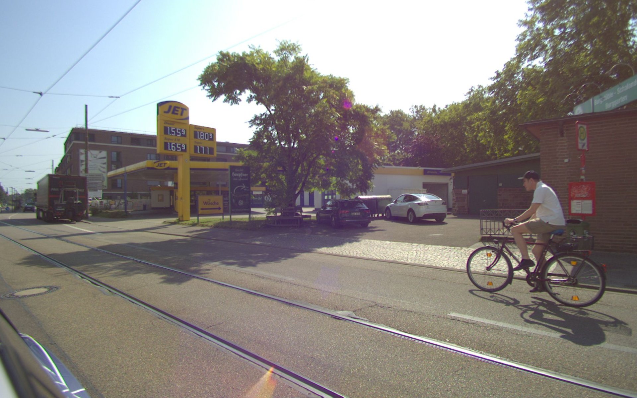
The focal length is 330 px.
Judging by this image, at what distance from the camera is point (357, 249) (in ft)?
33.7

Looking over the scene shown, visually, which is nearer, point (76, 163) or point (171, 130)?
point (171, 130)

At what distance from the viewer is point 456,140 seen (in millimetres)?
46385

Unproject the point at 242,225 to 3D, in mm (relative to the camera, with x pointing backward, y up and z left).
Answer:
(-18807, -1511, 4043)

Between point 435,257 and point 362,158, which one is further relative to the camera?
point 362,158

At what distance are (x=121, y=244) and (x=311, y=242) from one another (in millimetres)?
7098

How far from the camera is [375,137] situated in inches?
801

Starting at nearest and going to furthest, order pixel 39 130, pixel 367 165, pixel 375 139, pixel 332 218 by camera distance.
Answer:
1. pixel 332 218
2. pixel 367 165
3. pixel 375 139
4. pixel 39 130

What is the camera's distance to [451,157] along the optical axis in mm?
45454

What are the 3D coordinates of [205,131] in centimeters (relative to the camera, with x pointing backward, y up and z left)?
(-2383, 467, 780)

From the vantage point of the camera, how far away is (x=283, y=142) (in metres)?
18.5

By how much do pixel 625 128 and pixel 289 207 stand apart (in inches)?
517

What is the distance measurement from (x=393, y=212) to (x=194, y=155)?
554 inches

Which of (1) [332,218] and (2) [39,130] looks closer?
(1) [332,218]

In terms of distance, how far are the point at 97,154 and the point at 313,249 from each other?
262 ft

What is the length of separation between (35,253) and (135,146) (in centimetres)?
7654

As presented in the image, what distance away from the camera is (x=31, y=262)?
859cm

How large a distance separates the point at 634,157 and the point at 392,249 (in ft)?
20.4

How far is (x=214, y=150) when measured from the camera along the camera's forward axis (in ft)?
79.6

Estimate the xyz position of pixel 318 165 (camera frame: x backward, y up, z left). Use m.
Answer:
(-22.16, 2.09, -0.33)

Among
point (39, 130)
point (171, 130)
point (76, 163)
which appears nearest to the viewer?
point (171, 130)

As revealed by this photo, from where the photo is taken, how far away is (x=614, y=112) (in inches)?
311

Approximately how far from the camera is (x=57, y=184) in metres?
26.9
